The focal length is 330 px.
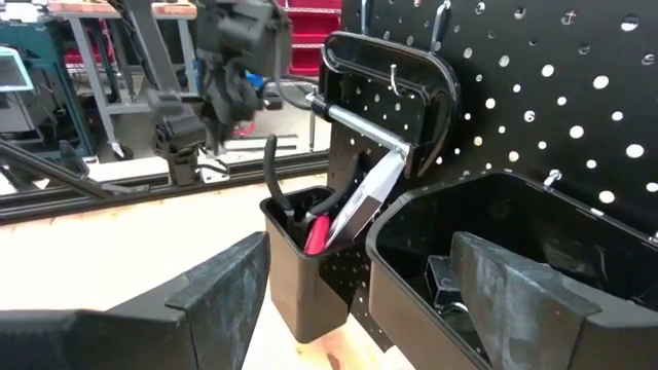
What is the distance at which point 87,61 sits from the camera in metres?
1.982

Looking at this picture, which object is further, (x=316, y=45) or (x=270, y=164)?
(x=316, y=45)

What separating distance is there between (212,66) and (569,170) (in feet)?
1.328

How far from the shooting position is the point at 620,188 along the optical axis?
0.525ft

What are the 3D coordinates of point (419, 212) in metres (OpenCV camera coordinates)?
(0.044, 0.012, 0.163)

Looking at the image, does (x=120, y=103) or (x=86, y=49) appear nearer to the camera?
(x=86, y=49)

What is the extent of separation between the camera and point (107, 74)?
223.8cm

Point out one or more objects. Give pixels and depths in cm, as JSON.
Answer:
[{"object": "black C-clamp", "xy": [396, 76], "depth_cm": 23.7}, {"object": "pliers", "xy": [276, 190], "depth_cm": 33.0}, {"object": "red-handled screwdriver", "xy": [317, 235], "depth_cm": 32.1}]

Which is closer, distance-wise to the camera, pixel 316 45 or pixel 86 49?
pixel 86 49

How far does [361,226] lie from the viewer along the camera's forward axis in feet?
0.949

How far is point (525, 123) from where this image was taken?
0.624 feet

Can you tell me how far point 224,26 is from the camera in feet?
1.288

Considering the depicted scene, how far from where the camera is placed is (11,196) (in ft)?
1.927

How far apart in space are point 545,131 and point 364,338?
325 mm

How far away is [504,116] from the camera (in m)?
0.200

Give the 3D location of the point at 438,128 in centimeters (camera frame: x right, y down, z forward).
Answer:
(7.2, -3.9, 22.3)

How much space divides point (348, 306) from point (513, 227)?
217mm

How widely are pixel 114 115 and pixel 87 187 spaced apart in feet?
7.046
